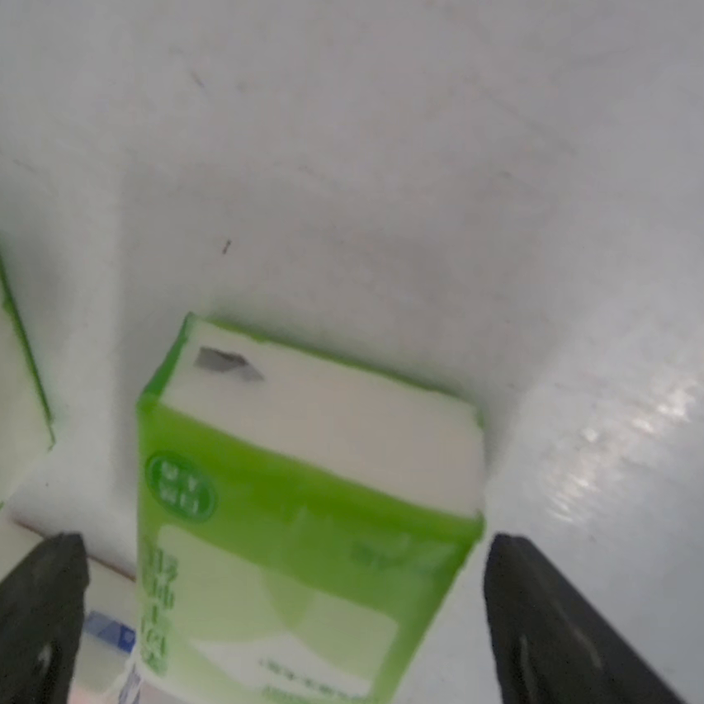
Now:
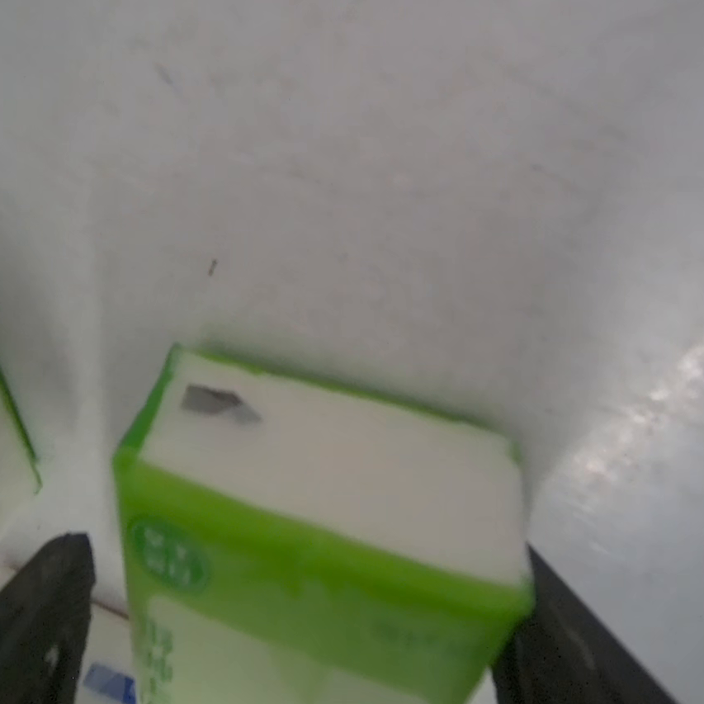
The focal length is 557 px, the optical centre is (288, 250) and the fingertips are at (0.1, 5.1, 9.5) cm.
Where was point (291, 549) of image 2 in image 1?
[286, 482]
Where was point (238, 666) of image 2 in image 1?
[234, 590]
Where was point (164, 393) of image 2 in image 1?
[180, 352]
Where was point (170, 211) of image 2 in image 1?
[192, 197]
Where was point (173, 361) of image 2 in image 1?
[188, 326]
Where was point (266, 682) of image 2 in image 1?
[257, 604]
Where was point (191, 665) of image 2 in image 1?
[192, 591]
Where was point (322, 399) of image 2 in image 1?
[316, 365]
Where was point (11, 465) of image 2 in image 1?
[30, 420]
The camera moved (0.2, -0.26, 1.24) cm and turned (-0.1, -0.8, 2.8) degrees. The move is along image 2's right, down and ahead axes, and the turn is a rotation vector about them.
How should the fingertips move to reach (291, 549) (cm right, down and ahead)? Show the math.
Match in image 1: (286, 482)
Lens distortion: small
With the camera's turn undone = (286, 482) rotated by (0.1, 0.8, -2.8) degrees = (305, 481)
Parallax in y = 481 - 549 = -68 px
Pixels from centre = 481 - 250 = 231 px
Depth = (focal length * move down - pixels from centre * move ahead) / parallax = (557 * (-0.26) - 231 * 1.24) / (-68) = (-144.82 - 286.44) / (-68) = -431.26 / (-68) = 6.3 cm
Right of the camera ~ 0.0 cm
Down from the camera ~ 3.2 cm
Offset = (right, down, depth) - fingertips = (0.0, 3.2, 6.3) - (0.1, 5.1, 9.5) = (-0.1, -1.9, -3.2) cm
Between the fingers? no
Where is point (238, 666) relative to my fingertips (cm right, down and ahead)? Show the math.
Match in image 1: (234, 590)
Lens distortion: small
With the camera's turn undone = (234, 590) rotated by (0.1, 0.8, -2.8) degrees = (258, 590)
Parallax in y = 590 - 666 = -76 px
Pixels from centre = 590 - 250 = 340 px
Depth = (focal length * move down - pixels from centre * move ahead) / parallax = (557 * (-0.26) - 340 * 1.24) / (-76) = (-144.82 - 421.6) / (-76) = -566.42 / (-76) = 7.5 cm
Right of the camera ~ -0.7 cm
Down from the camera ~ 5.2 cm
Offset = (right, down, depth) - fingertips = (-0.7, 5.2, 7.5) - (0.1, 5.1, 9.5) = (-0.8, 0.1, -2.0) cm
Between the fingers? yes
